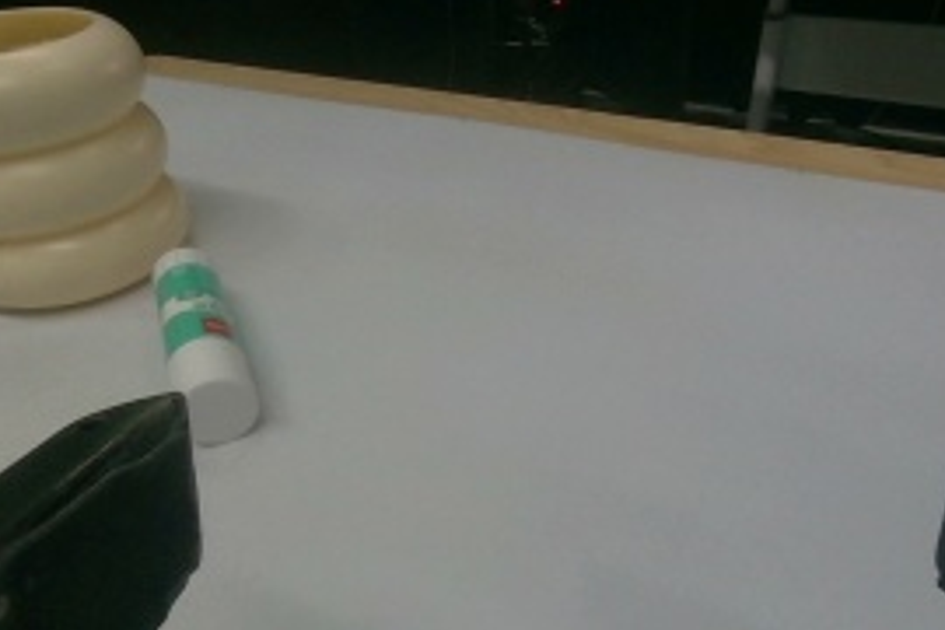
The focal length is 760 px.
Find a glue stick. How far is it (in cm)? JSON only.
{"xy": [208, 372], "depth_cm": 23.7}
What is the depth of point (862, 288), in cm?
30.1
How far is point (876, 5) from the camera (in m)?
1.496
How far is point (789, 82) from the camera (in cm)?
161.2
